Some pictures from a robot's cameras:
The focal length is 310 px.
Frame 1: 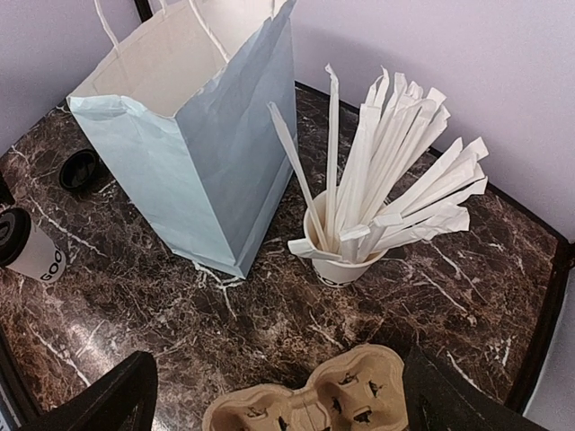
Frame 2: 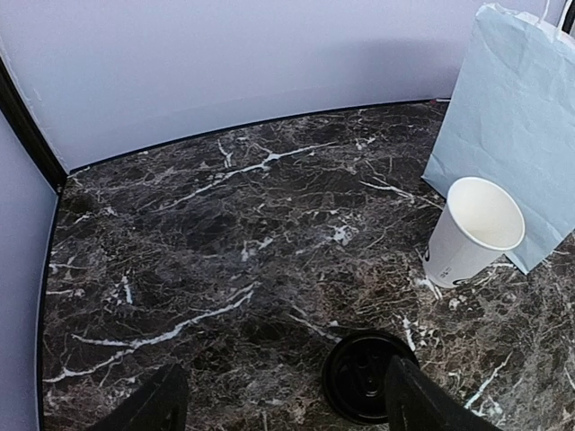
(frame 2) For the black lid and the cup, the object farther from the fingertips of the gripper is the cup.
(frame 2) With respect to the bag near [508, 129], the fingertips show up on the left side of the frame.
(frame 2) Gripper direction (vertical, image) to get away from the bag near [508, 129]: down.
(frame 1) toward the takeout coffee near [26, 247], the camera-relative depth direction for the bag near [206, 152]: farther
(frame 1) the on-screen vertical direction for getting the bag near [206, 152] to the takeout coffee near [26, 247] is down
